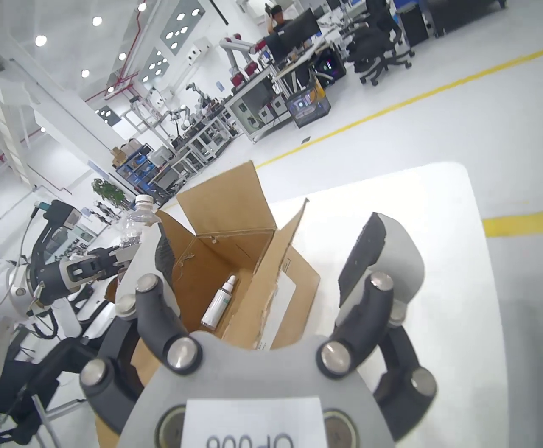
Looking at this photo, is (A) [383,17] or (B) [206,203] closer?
(B) [206,203]

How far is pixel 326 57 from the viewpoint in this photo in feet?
11.30

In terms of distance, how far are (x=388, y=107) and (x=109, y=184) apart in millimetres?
7195

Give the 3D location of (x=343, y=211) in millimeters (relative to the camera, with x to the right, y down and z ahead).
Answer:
(196, -12, 509)

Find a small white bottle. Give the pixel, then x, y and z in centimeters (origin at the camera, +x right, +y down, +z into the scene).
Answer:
(217,301), at (-12.4, 22.1, 52.0)

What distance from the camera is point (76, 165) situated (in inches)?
261.20

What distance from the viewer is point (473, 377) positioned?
200mm

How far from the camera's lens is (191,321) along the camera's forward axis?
52.2cm

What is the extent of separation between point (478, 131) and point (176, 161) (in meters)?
5.49

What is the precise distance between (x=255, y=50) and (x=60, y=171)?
7496mm

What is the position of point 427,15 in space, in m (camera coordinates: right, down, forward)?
(2.016, -2.491, 2.191)

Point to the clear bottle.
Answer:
(135, 221)

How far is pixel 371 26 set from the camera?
7.002 feet

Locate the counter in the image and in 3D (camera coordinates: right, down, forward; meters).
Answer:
(402, 204), at (0.286, -0.024, 0.414)

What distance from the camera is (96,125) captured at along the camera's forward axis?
217.16 inches

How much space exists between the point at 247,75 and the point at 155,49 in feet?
17.41

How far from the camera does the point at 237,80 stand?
3.59m

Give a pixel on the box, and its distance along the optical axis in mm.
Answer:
[229,221], 425 mm

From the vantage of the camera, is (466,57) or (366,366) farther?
(466,57)

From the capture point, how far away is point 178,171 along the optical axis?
18.418 feet
